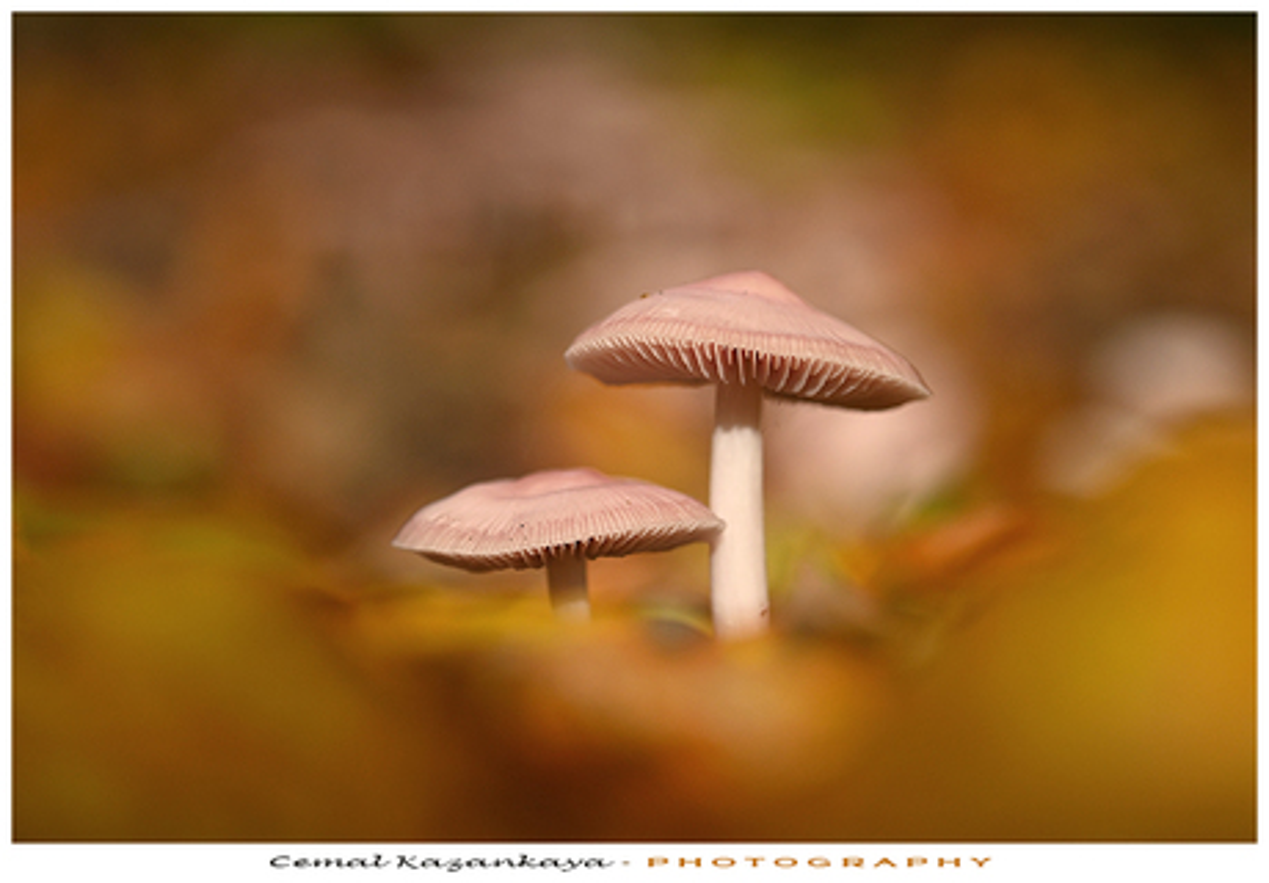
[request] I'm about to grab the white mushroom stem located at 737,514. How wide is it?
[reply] 6 mm
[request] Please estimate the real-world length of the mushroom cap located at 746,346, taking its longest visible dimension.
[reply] 40 mm
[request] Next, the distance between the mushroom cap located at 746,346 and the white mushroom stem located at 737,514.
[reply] 27 mm
